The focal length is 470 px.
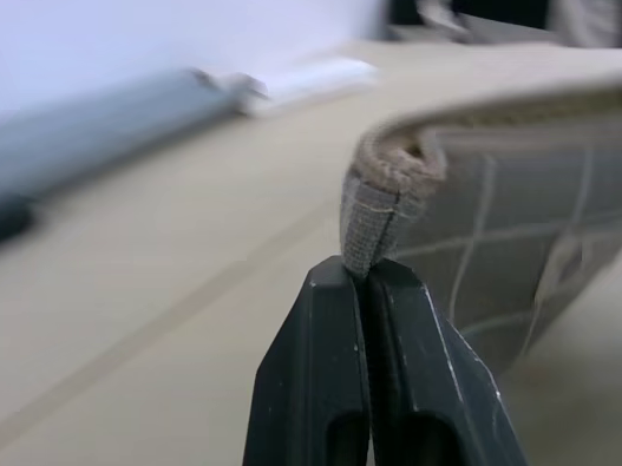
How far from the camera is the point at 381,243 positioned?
0.258ft

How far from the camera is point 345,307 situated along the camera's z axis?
70 mm

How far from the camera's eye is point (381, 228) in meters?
0.077

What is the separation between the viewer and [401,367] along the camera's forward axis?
0.203 feet

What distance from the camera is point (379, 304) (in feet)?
0.235

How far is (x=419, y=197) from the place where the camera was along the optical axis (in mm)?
75

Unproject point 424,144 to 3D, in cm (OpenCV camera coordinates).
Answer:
(2.0, -1.6, 8.4)

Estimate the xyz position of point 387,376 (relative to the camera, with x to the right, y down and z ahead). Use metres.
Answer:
(0.010, 0.020, 0.063)

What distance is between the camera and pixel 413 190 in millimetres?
74

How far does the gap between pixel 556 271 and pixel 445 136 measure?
0.077 m

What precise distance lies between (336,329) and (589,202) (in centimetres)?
9.9

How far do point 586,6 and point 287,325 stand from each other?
1062mm

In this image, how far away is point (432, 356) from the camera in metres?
0.063

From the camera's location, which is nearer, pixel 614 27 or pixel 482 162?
pixel 482 162

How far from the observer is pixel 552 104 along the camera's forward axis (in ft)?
0.380

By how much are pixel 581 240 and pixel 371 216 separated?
9.3 cm

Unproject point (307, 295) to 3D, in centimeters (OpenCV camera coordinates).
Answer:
(-0.1, 1.0, 7.4)

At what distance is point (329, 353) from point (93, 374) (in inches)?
8.43

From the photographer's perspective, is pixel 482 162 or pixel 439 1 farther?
pixel 439 1

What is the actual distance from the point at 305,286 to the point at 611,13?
1.065 metres
